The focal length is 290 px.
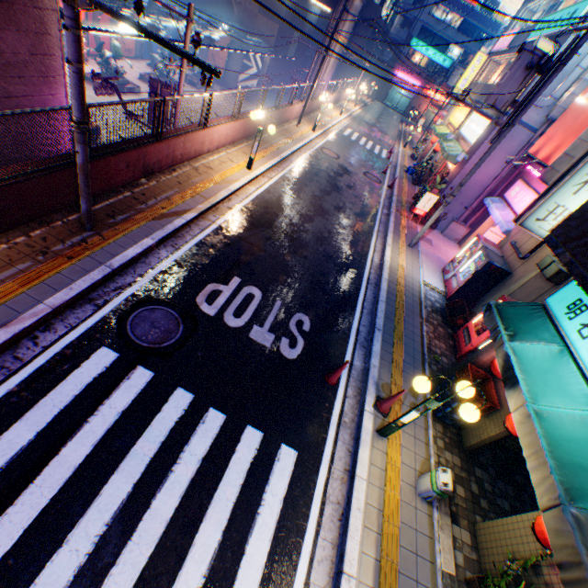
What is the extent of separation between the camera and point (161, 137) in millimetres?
8586

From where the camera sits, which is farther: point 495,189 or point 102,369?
point 495,189

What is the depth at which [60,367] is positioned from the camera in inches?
191

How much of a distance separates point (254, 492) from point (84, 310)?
4.56 meters

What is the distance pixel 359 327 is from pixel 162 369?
17.6ft

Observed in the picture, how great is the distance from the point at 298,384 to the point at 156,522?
10.9 feet

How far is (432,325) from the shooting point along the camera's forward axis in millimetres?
9859

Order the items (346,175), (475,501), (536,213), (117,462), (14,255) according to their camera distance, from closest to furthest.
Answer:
(117,462)
(14,255)
(475,501)
(536,213)
(346,175)

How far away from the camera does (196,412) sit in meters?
5.22

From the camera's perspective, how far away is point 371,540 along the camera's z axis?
188 inches

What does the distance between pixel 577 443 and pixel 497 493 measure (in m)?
3.53

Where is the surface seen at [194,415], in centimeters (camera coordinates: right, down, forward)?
(-176, 214, 518)

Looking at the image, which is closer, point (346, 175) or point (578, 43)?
point (578, 43)

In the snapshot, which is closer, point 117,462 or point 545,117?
point 117,462

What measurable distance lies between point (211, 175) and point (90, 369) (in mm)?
8005

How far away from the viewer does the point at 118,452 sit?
174 inches

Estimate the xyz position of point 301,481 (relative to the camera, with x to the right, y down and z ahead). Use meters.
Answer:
(0.14, 3.29, 5.15)

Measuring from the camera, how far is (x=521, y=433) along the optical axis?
164 inches

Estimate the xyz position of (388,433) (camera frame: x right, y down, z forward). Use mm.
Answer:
(1933, 2857, 6035)

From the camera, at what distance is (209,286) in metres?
7.37

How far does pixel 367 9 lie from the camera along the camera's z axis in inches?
1385

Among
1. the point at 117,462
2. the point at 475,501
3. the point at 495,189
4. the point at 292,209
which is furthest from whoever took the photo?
the point at 495,189

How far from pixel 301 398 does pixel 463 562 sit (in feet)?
12.8
